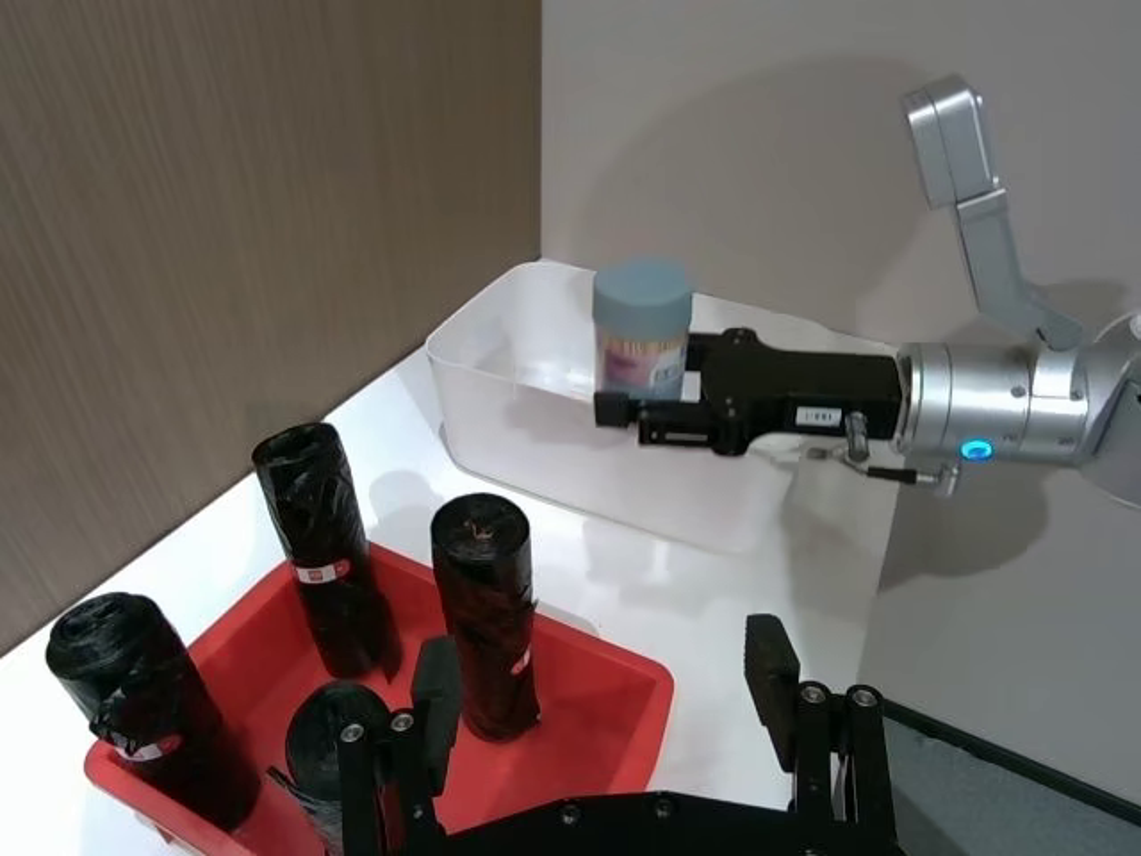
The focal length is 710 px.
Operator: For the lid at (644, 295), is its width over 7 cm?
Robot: no
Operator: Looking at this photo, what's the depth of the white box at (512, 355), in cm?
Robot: 68.9 cm
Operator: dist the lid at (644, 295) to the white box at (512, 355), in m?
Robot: 0.365 m
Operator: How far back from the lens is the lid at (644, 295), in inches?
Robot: 13.2 in
